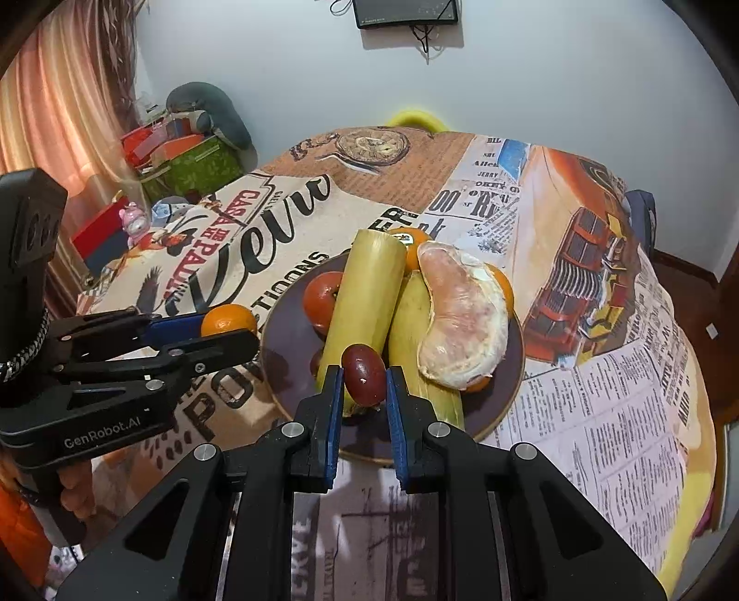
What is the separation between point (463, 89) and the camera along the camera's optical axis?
0.86 metres

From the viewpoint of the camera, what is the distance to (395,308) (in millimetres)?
177

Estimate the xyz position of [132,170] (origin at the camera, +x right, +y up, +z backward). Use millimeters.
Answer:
(-1258, 745, -1059)

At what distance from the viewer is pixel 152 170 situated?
1067mm

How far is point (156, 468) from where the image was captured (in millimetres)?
151

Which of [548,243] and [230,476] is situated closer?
[230,476]

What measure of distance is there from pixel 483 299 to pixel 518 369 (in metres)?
0.06

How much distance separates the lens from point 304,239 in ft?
1.08

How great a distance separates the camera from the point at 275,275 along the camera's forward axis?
289 mm

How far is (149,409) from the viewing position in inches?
2.74

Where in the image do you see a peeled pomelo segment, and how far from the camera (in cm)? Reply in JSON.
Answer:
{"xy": [461, 318], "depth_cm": 14.6}

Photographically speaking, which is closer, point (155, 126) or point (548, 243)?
point (548, 243)

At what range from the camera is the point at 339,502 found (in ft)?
0.45

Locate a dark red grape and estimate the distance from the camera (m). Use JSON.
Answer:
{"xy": [363, 374], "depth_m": 0.113}

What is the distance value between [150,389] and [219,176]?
1.58m

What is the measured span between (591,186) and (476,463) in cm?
45.9

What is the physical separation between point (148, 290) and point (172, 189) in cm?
122.5

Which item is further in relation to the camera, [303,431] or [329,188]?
[329,188]

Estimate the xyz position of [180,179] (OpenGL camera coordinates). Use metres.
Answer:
(-0.881, 0.620, -1.091)
